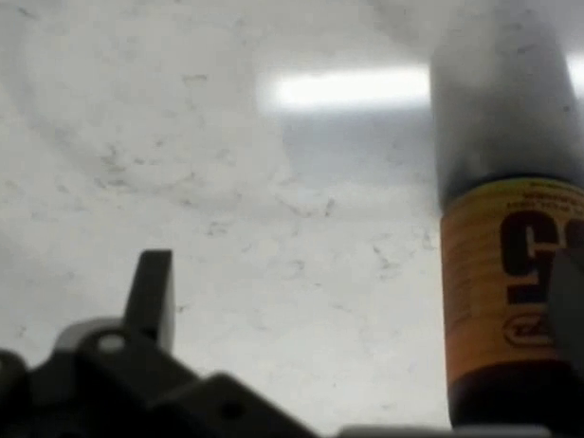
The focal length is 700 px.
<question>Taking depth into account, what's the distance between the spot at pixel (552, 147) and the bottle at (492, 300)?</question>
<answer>Estimated: 0.052 m.</answer>
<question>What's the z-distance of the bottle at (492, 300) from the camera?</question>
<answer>It's roughly 0.197 m from the lens.</answer>
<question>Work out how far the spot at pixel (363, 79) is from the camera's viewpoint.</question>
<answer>The camera is 0.200 m from the spot at pixel (363, 79).</answer>
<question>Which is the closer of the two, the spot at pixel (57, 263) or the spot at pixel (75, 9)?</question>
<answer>The spot at pixel (75, 9), I think.</answer>
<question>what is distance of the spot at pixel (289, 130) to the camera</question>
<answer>Close to 0.218 m.</answer>
